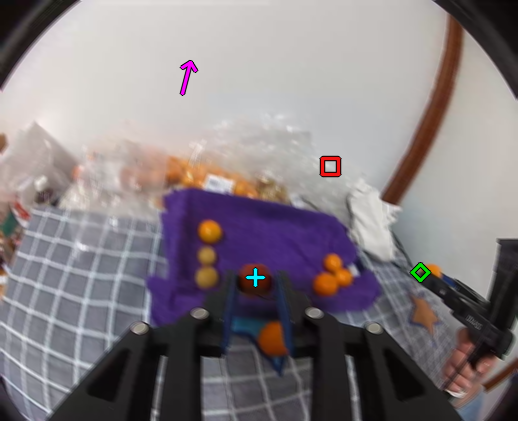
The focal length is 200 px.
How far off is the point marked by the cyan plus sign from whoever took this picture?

0.117 meters

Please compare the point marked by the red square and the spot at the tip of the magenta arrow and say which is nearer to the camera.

The spot at the tip of the magenta arrow

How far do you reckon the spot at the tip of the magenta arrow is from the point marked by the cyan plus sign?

0.430 meters

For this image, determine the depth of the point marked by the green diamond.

0.170 meters

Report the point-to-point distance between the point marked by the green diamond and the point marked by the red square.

0.363 meters

